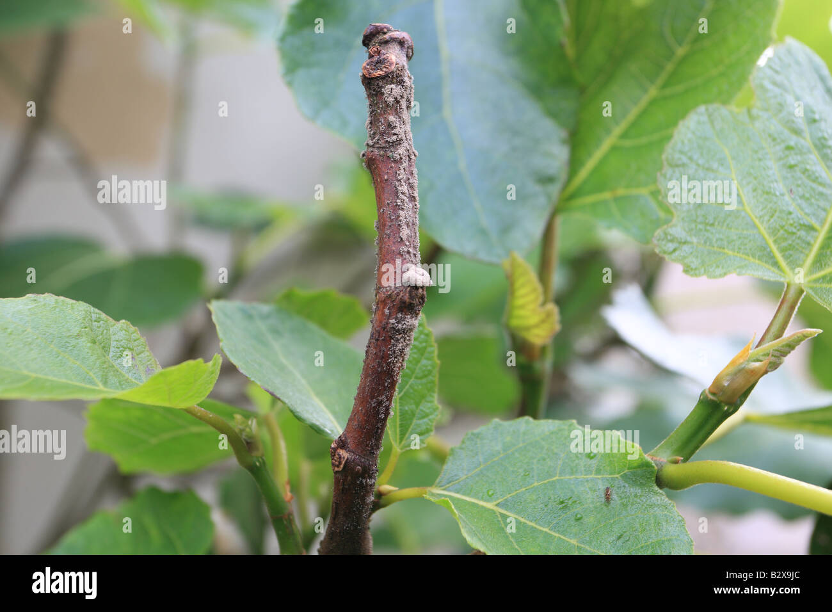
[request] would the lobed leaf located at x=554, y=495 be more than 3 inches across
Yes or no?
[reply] No
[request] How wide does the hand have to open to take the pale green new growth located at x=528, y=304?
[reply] 0.7 inches
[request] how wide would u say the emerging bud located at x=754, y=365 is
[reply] 0.4 inches
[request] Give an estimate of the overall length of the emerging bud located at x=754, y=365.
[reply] 1.6 inches
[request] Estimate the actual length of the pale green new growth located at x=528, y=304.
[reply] 1.5 inches
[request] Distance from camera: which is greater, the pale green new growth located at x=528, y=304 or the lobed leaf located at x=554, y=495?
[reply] The pale green new growth
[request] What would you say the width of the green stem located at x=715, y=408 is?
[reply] 0.5 inches
